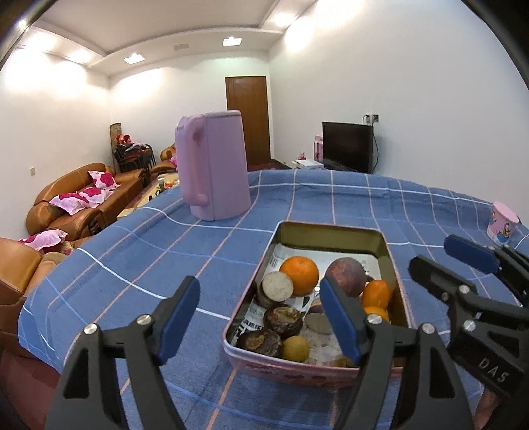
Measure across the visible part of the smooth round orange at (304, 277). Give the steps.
Actual span: about 4.5 cm
Edges: (291, 256), (312, 291)
Span in pixels = sqrt((312 - 291)^2 + (291 - 256)^2) = 41 px
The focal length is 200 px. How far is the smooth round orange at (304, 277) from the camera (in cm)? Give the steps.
Depth = focal length * actual span / span in pixels = 200 * 4.5 / 41 = 22.0 cm
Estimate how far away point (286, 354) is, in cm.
13.8
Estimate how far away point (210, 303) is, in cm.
21.2
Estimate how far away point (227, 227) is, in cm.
37.0
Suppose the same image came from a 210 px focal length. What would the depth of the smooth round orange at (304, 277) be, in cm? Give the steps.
Depth = focal length * actual span / span in pixels = 210 * 4.5 / 41 = 23.0 cm
